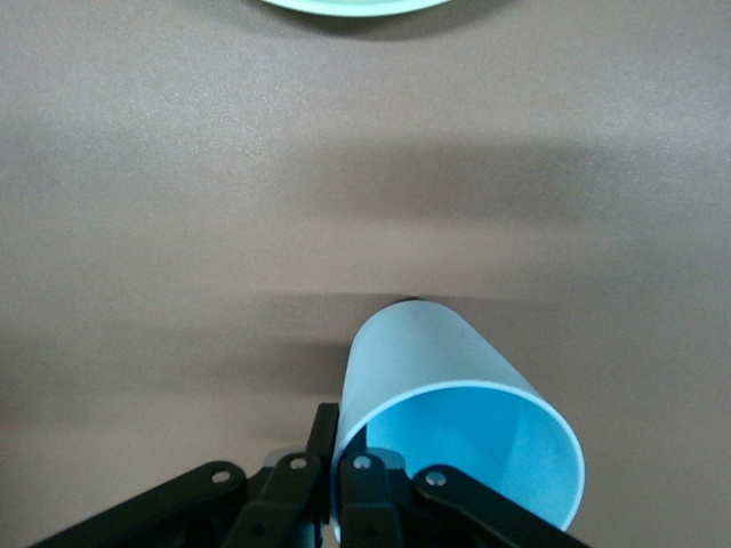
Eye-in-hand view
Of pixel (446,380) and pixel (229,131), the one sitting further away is pixel (229,131).
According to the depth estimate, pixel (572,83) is 17.4 cm from the camera.
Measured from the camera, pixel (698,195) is 18.7 cm away.
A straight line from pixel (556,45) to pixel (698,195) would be 8.9 cm long.
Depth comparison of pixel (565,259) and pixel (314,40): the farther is pixel (565,259).
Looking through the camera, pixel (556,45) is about 17.0 cm away.
